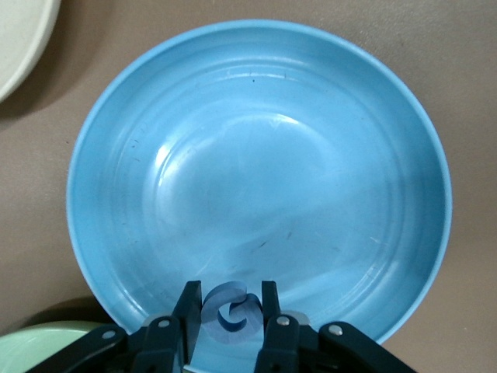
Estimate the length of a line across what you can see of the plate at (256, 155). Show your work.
Real span ~ 19.1 cm
Opposite edges: (68, 170), (450, 187)
Apparent span = sqrt((450 - 68)**2 + (187 - 170)**2) = 382 px
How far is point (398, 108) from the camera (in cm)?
14.2
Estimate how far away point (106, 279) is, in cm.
17.4
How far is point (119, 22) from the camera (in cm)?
15.9
